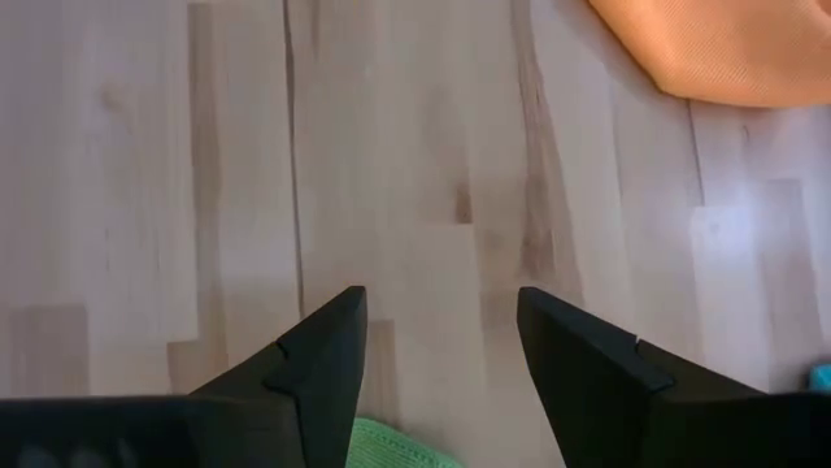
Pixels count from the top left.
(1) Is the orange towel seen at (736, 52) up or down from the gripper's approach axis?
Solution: Up.
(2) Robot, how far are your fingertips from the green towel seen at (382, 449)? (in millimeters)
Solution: Approximately 112 mm.
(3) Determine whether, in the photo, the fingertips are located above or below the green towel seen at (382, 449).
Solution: Above.
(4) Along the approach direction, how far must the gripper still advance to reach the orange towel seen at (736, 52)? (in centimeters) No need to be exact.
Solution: Approximately 16 cm.
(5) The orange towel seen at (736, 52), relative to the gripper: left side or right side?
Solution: Right.
